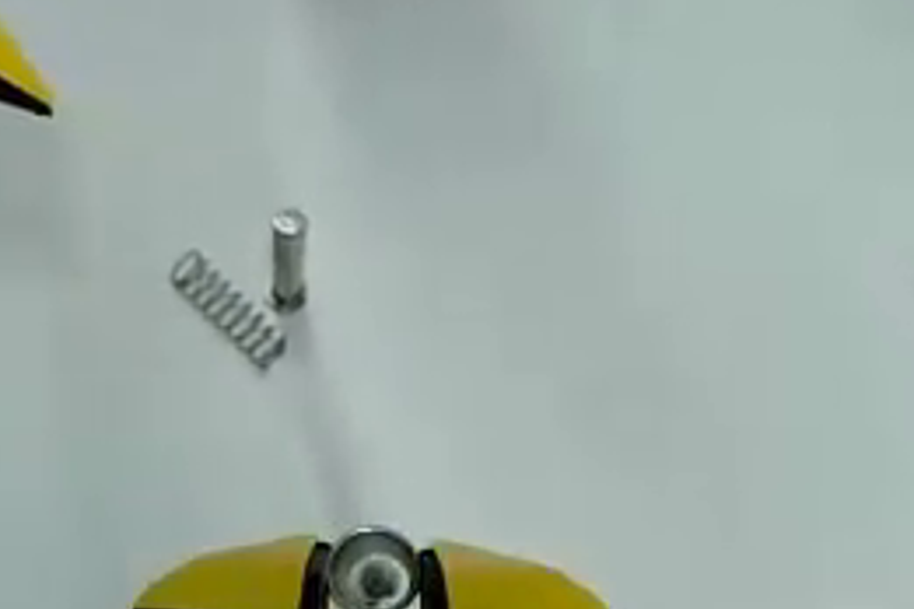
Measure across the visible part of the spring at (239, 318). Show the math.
Actual size ≈ 5.4 cm
Edge pixels: (177, 263), (279, 354)
Size in the image = √((279 - 177)² + (354 - 263)²) = 137 px
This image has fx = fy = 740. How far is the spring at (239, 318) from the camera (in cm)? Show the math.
Distance = focal length · actual size / size in the image = 740 · 5.4 / 137 = 29.2 cm
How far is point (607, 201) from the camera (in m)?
0.33
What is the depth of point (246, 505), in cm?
24.3
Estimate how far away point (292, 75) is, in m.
0.34
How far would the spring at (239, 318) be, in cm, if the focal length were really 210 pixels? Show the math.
Distance = focal length · actual size / size in the image = 210 · 5.4 / 137 = 8.3 cm
